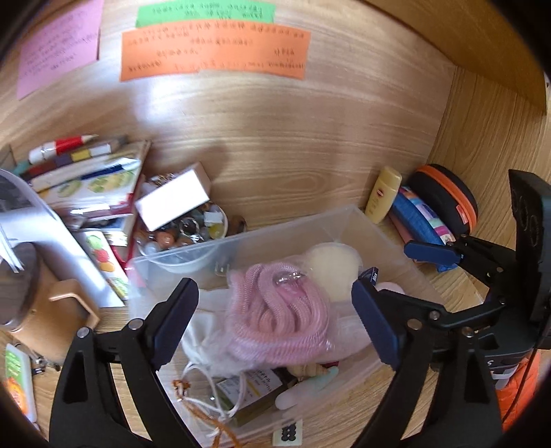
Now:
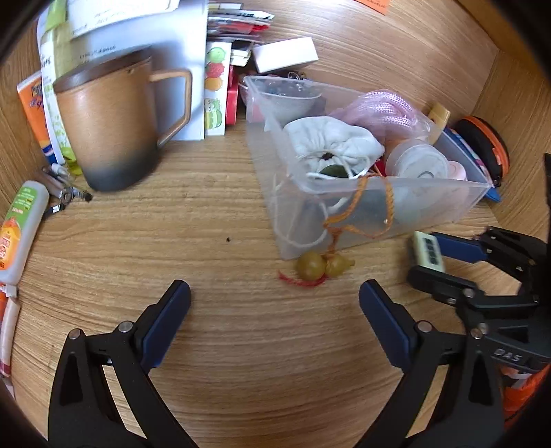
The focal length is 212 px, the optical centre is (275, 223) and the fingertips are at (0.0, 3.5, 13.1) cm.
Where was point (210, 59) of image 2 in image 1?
[92, 247]
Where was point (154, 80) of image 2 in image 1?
[54, 300]
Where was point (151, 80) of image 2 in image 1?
[52, 300]
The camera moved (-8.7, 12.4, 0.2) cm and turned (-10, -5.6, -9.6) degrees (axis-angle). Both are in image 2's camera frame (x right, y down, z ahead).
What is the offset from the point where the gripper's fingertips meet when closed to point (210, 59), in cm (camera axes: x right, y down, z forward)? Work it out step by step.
Same point in image 1: (92, 247)
Lens distortion: too large to triangulate
Depth by eye ≈ 14.8 cm
Right of the camera ≈ -6.1 cm
Down from the camera ≈ -15.4 cm
Offset = (right, down, depth) − fingertips = (-6.1, -15.4, 14.8) − (0.0, 3.5, 13.1) = (-6.1, -18.9, 1.7) cm
Between the fingers? no
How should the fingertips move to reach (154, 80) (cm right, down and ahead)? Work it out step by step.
Same point in image 1: (54, 300)
Lens distortion: too large to triangulate
Depth by eye ≈ 11.5 cm
Right of the camera ≈ -9.2 cm
Down from the camera ≈ -10.9 cm
Offset = (right, down, depth) − fingertips = (-9.2, -10.9, 11.5) − (0.0, 3.5, 13.1) = (-9.2, -14.4, -1.6) cm
Between the fingers? no
